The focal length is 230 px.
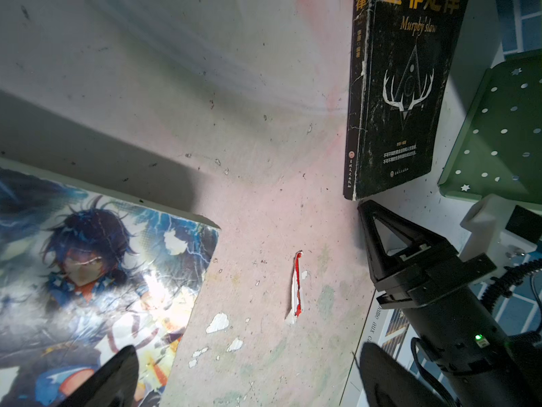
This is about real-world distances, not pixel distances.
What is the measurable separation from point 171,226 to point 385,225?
20.7 centimetres

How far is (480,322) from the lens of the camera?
7.13 inches

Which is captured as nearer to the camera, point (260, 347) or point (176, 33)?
point (176, 33)

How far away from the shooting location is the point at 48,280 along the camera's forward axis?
0.286ft

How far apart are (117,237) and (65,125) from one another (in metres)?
0.058

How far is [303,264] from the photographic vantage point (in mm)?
236

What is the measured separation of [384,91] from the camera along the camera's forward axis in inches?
8.68

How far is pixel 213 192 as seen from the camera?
158 mm

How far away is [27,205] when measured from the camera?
0.080 meters

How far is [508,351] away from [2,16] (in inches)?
13.36

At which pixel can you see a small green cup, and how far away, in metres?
[501,134], 0.357 metres

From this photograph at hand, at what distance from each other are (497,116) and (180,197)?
0.445m

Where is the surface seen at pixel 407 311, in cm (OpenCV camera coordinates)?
(11.6, 8.8, 20.2)

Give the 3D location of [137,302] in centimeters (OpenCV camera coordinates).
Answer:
(-7.1, 4.9, 11.0)

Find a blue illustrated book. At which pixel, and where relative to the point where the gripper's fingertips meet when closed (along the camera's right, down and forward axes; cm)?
(54, 264), offset (-8.3, -3.4, -0.1)

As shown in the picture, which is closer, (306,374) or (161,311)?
(161,311)

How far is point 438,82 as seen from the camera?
0.895 ft

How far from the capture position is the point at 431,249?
20.3cm

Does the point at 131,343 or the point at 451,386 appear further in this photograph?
the point at 451,386
